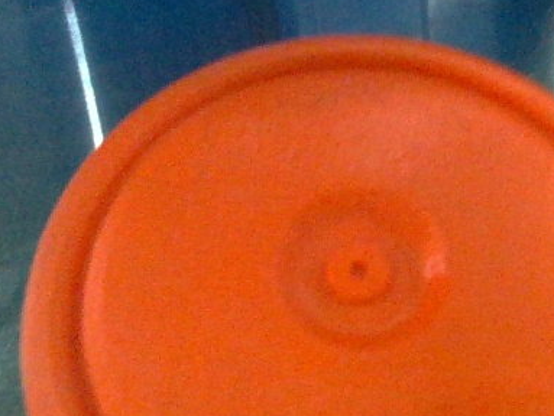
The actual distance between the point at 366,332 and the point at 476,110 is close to 1.1 inches.
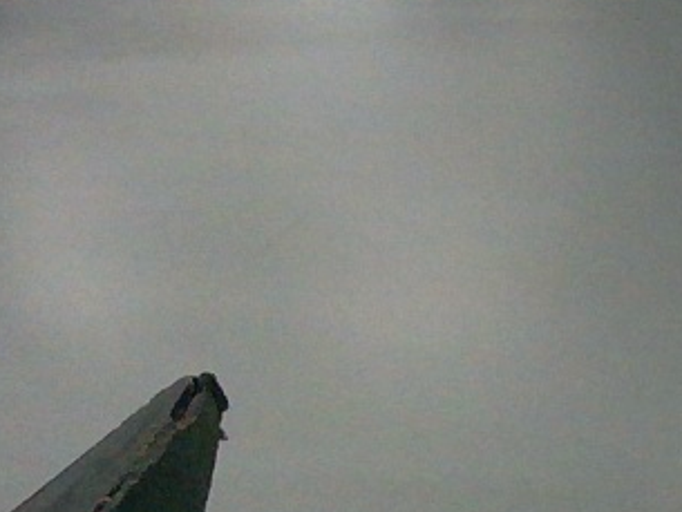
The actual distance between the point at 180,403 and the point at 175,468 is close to 0.3 inches.
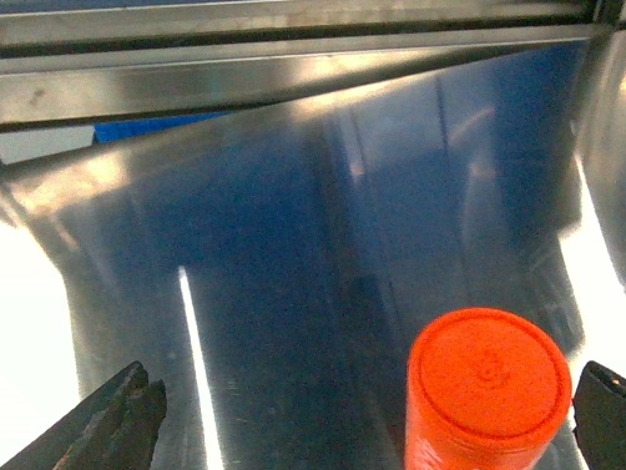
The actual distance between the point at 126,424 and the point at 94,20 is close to 17.0 inches.
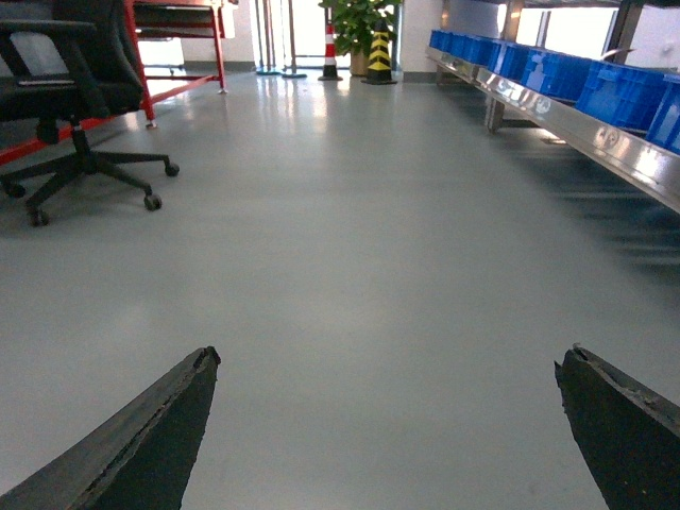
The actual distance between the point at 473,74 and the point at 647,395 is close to 107.8 inches.
